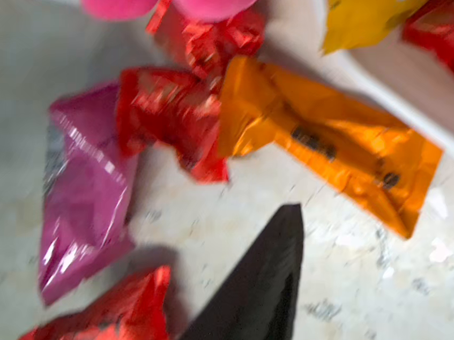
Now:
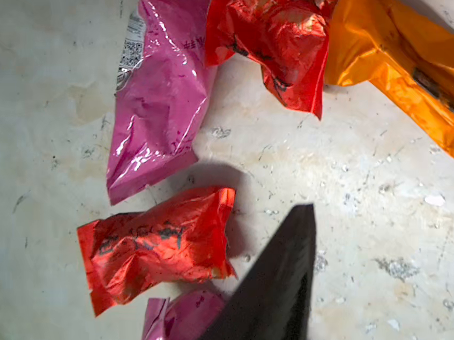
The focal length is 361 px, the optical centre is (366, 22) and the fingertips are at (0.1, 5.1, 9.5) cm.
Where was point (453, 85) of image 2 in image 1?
[333, 135]
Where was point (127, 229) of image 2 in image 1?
[66, 329]
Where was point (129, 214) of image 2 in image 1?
[69, 313]
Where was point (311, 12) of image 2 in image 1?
[209, 93]
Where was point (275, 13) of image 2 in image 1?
[181, 99]
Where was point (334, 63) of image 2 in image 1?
[229, 136]
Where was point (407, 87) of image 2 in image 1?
[297, 144]
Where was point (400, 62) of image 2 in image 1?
[282, 126]
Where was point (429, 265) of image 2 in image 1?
[348, 301]
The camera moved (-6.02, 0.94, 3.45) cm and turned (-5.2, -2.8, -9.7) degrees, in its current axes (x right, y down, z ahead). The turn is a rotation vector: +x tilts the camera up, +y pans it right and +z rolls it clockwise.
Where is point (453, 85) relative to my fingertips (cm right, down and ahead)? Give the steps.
In image 1: (333, 135)
Lens distortion: small
Corrected for the turn = (333, 135) rotated by (5.2, 2.8, 9.7) degrees = (336, 94)
Shift in x = 336 - 453 = -117 px
Pixels from centre = 336 - 366 = -30 px
Depth = (focal length * move right - pixels from centre * move ahead) / shift = (361 * (-6.02) - (-30) * 3.45) / (-117) = (-2173.22 - (-103.5)) / (-117) = -2069.72 / (-117) = 17.7 cm
Right of the camera ~ 4.3 cm
Down from the camera ~ 2.9 cm
Offset = (right, down, depth) - fingertips = (4.3, 2.9, 17.7) - (0.1, 5.1, 9.5) = (4.2, -2.2, 8.2) cm
Would closing now pinch that exact spot? no
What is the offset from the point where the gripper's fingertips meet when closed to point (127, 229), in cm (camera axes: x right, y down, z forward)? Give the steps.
In image 1: (66, 329)
Lens distortion: small
Corrected for the turn = (66, 329) rotated by (5.2, 2.8, 9.7) degrees = (72, 220)
Shift in x = 72 - 127 = -55 px
Pixels from centre = 72 - 366 = -294 px
Depth = (focal length * move right - pixels from centre * move ahead) / shift = (361 * (-6.02) - (-294) * 3.45) / (-55) = (-2173.22 - (-1014.3)) / (-55) = -1158.92 / (-55) = 21.1 cm
Right of the camera ~ -14.0 cm
Down from the camera ~ 11.4 cm
Offset = (right, down, depth) - fingertips = (-14.0, 11.4, 21.1) - (0.1, 5.1, 9.5) = (-14.1, 6.3, 11.6) cm
Would closing now pinch that exact spot? no
